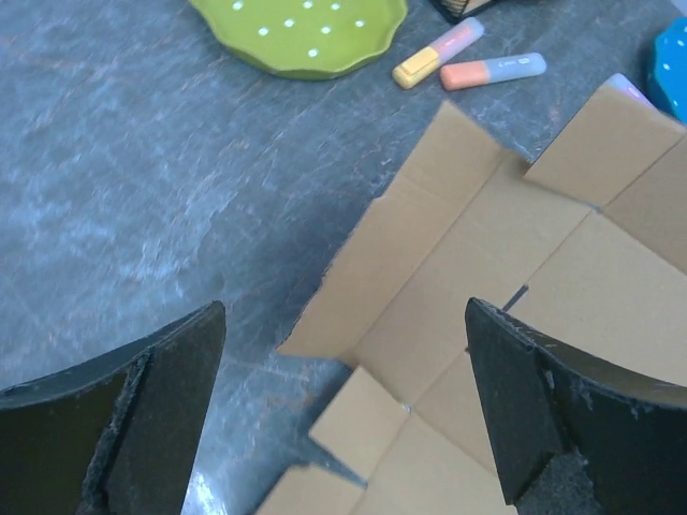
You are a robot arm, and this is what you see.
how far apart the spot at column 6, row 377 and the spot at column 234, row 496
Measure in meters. 0.162 m
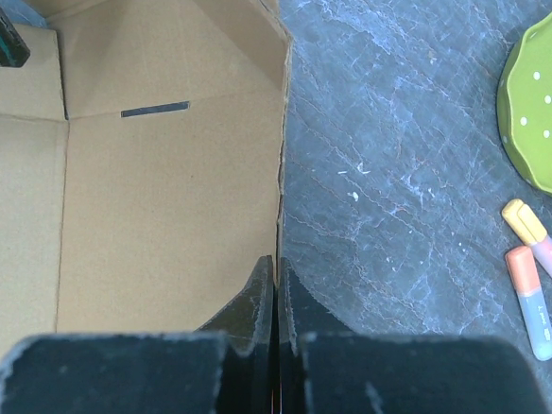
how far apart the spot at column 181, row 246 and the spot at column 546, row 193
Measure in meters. 0.340 m
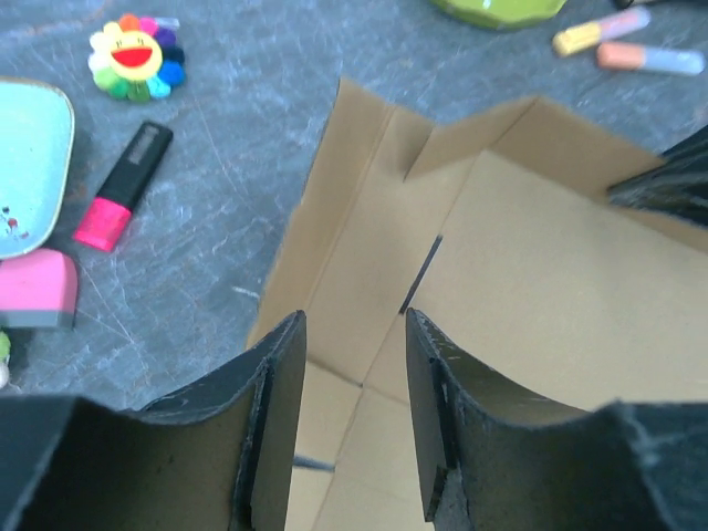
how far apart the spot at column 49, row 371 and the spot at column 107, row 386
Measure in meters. 0.039 m
